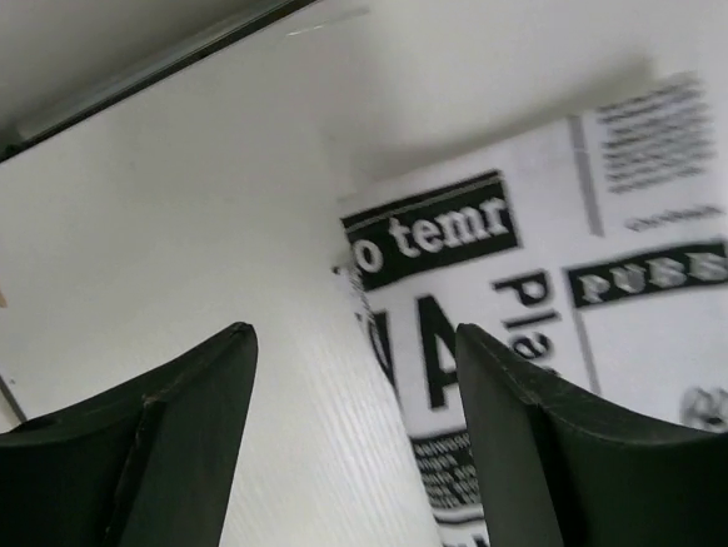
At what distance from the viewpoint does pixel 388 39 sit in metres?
0.18

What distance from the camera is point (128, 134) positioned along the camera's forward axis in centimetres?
21.1

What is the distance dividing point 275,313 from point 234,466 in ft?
0.32

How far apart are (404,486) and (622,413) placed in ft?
0.57

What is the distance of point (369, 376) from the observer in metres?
0.22

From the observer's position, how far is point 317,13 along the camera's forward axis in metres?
0.18

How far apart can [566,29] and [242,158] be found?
0.13m

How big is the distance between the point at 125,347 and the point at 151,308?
0.03 m

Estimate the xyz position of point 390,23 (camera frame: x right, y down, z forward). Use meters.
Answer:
(0.010, -0.091, 0.177)

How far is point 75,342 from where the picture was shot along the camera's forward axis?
9.75 inches

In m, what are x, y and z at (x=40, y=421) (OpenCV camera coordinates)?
(-0.051, 0.024, 0.078)

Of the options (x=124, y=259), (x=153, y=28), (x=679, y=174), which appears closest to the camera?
(x=679, y=174)

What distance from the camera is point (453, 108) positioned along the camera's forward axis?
0.592 feet

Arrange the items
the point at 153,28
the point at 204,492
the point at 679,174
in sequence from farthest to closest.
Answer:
the point at 153,28 > the point at 679,174 > the point at 204,492

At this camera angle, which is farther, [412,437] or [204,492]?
[412,437]

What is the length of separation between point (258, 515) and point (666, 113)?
0.844 ft

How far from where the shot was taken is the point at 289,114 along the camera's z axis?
194 millimetres

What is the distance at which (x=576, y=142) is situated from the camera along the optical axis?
175 millimetres

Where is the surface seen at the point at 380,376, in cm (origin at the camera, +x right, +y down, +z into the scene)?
(0.8, 4.6, 21.7)

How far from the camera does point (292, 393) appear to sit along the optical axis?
0.23m

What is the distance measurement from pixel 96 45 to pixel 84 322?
0.13 meters

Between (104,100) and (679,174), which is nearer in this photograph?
(679,174)
